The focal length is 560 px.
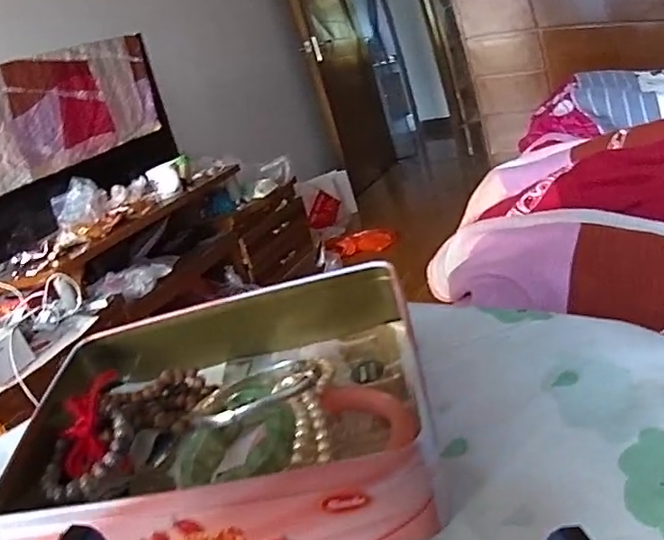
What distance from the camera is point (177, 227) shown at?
5.768 ft

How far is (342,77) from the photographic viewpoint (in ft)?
10.93

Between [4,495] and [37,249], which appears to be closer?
[4,495]

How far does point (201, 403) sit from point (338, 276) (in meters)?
0.10

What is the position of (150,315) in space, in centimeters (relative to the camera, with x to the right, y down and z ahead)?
(-51.0, 11.6, 150.2)

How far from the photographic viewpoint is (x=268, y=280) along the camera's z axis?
190.1cm

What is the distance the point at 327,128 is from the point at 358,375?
3.08 m

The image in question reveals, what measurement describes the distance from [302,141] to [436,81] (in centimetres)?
167.0

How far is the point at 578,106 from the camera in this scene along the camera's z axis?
3.705 feet

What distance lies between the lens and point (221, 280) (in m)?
1.77

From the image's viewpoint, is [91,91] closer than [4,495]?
No

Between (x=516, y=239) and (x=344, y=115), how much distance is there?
2.93m

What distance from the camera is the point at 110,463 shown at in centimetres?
23.0

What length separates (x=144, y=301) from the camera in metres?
1.39

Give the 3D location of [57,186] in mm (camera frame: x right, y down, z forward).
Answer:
(-801, -277, 1484)

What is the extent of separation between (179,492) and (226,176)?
162.6 cm

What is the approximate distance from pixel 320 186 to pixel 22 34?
1664 millimetres

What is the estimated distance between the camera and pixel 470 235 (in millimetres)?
593

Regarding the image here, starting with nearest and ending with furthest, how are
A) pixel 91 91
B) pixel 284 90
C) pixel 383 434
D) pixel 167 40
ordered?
pixel 383 434 → pixel 91 91 → pixel 167 40 → pixel 284 90

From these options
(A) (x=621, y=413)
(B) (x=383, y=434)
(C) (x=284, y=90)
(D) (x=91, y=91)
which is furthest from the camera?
(C) (x=284, y=90)

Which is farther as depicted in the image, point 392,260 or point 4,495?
point 392,260

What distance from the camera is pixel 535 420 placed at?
224mm

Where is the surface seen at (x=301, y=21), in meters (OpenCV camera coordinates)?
(-0.165, -1.454, 2.973)
